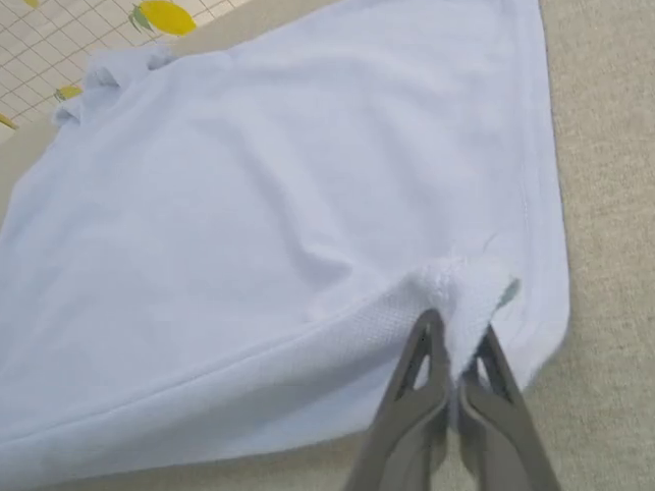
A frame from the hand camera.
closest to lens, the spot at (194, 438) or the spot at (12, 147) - the spot at (194, 438)
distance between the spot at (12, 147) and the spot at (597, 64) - 0.652 m
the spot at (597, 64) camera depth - 0.230 m
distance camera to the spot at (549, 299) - 0.185 m
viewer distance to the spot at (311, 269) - 0.259 m
